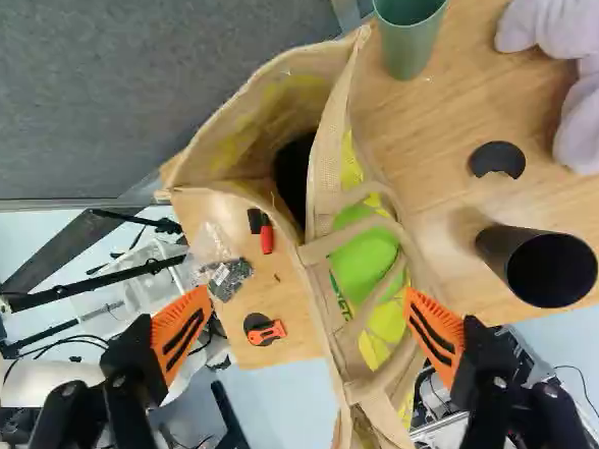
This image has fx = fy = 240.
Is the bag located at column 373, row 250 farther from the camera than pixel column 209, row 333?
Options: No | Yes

No

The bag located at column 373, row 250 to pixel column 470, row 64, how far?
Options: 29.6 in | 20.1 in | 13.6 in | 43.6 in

13.6 in

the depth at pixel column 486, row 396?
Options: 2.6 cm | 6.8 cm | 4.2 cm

6.8 cm

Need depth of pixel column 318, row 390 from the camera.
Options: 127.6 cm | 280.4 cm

127.6 cm

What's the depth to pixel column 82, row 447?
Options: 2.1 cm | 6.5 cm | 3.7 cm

6.5 cm

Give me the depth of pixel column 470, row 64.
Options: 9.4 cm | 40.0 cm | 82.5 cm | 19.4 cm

40.0 cm

